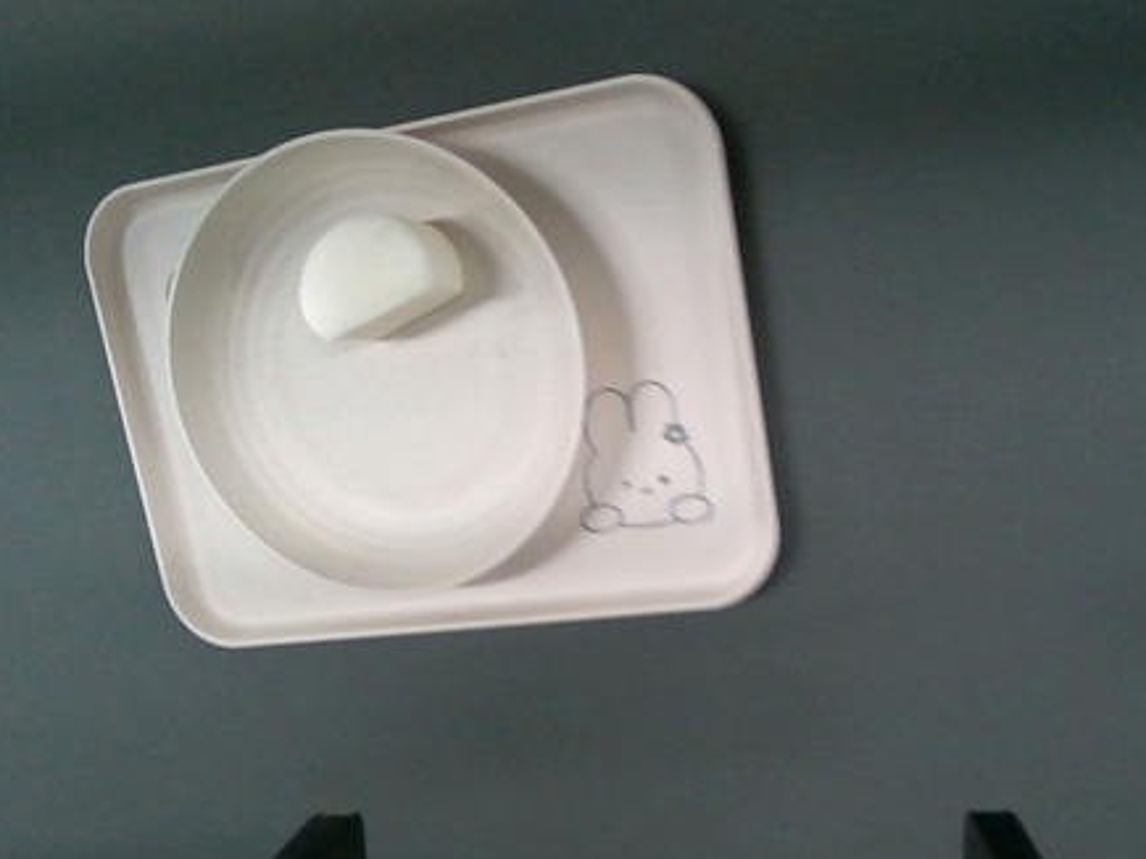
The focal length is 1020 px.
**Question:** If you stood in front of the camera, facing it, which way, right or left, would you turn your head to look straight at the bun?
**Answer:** right

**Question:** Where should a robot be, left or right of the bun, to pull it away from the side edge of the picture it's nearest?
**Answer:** right

